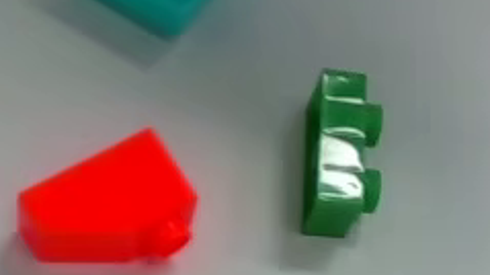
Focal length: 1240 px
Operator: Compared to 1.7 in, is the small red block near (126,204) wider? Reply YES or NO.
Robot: NO
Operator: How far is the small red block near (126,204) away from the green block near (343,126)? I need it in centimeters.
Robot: ~5 cm
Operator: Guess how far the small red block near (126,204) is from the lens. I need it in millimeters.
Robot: ~246 mm
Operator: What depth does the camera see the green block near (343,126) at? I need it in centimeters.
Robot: ~25 cm
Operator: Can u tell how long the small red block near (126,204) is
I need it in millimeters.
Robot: ~33 mm
